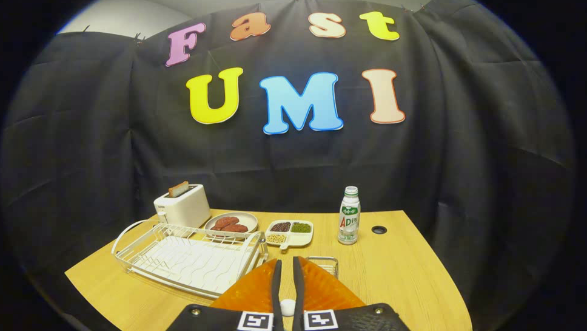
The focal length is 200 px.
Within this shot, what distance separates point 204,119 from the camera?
2.839 feet

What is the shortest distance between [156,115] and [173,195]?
600mm

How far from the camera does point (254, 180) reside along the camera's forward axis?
35.70 inches

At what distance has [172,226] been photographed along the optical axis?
55.1 centimetres

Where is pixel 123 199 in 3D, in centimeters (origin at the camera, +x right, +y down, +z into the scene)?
(-94.6, 19.0, 78.8)

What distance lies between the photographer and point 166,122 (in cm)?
87.1

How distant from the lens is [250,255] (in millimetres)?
398

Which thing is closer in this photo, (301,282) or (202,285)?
(301,282)

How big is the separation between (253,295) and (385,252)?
524mm

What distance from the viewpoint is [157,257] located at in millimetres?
448

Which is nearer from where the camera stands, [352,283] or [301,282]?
[301,282]

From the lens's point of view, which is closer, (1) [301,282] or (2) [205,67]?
(1) [301,282]

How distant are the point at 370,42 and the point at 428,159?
69.6cm

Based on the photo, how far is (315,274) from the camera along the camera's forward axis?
10.5 centimetres

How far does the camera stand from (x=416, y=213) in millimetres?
830

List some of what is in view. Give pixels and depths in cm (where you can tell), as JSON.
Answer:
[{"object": "white wire dish rack", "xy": [188, 255]}, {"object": "basket", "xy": [323, 263]}, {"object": "orange plate", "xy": [321, 291], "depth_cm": 8.5}, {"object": "wooden table", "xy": [399, 282], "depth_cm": 33.7}]

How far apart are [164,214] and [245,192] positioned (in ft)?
1.412

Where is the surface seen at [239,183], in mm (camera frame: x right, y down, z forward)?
(-254, 93, 913)
